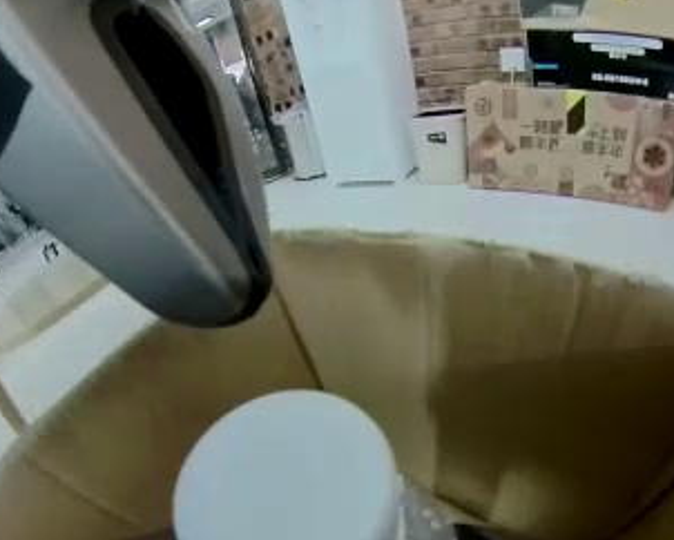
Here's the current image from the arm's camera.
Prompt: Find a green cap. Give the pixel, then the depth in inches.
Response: Not visible

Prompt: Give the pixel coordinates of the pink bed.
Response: Not in the image

